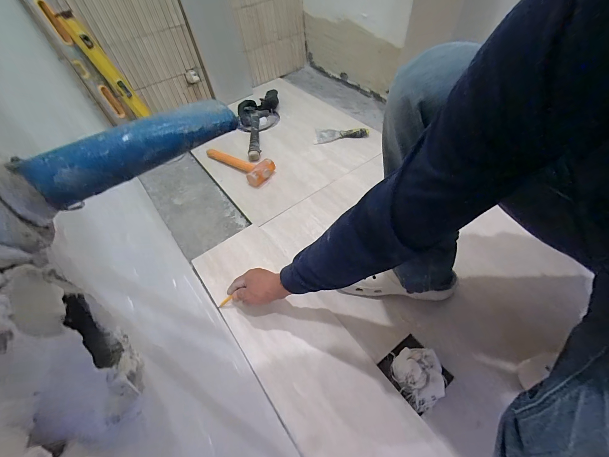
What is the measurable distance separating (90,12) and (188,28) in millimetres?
315

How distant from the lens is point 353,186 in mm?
852

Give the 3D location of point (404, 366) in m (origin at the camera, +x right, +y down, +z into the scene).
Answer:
(0.188, 0.258, 0.506)

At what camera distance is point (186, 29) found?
103.6cm

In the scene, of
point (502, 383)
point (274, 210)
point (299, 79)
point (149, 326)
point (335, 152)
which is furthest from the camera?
point (299, 79)

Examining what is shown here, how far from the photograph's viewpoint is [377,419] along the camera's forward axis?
47.6 centimetres

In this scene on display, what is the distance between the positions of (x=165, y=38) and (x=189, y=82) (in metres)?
0.174

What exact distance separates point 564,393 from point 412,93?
31.5cm

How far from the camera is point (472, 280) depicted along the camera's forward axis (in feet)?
2.055

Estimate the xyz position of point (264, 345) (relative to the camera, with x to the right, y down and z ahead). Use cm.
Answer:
(-8.6, 24.9, 57.3)

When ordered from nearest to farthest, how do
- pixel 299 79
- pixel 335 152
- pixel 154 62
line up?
pixel 335 152
pixel 154 62
pixel 299 79

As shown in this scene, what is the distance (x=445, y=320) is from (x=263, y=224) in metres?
0.516

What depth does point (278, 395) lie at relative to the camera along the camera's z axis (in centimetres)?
50.7

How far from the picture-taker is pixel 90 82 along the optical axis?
924 mm

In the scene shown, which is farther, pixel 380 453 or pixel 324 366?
pixel 324 366

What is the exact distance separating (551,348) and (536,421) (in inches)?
15.65

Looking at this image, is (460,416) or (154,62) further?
(154,62)

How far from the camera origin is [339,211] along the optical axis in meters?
0.799

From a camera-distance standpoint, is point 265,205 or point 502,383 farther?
point 265,205

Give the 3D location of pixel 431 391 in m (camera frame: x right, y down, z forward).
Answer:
(0.230, 0.295, 0.489)

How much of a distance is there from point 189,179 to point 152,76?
0.657 metres

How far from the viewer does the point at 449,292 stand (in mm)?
612

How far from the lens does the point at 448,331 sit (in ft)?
1.875
